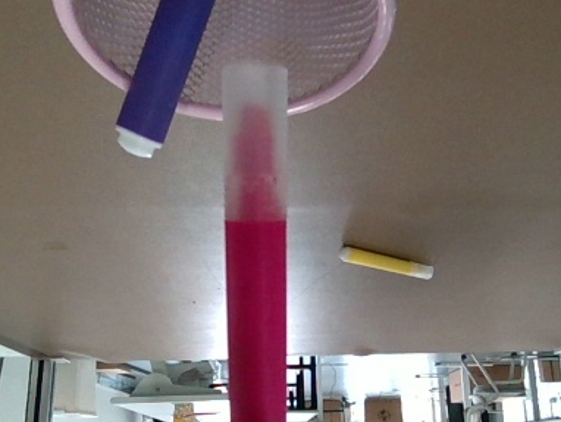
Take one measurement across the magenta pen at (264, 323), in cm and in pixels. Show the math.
Actual span ≈ 1.5 cm
Edges: (227, 323), (287, 324)
Span in the image = √((287 − 227)² + (324 − 323)²) = 60 px
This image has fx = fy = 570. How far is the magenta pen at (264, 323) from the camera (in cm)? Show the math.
Distance = focal length × actual span / span in the image = 570 × 1.5 / 60 = 14.2 cm
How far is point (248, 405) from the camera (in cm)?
13.8
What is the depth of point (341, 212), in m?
0.50
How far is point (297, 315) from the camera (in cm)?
86.7
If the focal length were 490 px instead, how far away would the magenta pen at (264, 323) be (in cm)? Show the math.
Distance = focal length × actual span / span in the image = 490 × 1.5 / 60 = 12.2 cm
